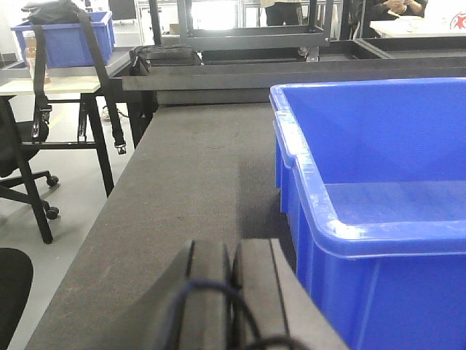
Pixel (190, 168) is 0 mm above the table.
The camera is 328 mm above the table.
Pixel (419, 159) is 40 mm above the table.
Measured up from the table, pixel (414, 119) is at 107 mm.
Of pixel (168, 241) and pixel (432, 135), pixel (432, 135) is higher.
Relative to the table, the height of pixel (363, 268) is 139 mm.
